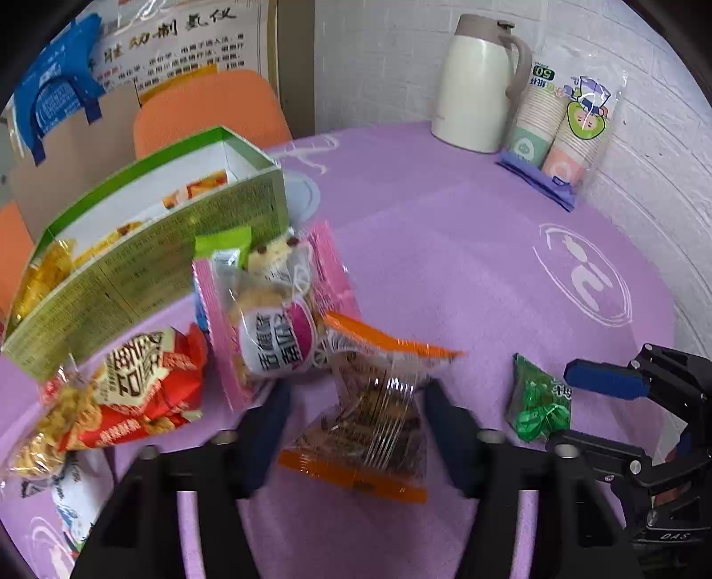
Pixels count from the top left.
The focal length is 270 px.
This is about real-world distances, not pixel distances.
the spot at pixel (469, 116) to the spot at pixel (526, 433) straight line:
0.444m
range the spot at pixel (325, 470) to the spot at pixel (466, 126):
0.479m
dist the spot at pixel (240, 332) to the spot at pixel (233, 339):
0.006m
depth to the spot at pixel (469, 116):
0.327m
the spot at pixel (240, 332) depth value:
0.110m
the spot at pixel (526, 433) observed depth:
0.103m
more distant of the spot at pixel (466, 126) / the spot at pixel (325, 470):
the spot at pixel (466, 126)
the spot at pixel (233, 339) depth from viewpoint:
0.112m
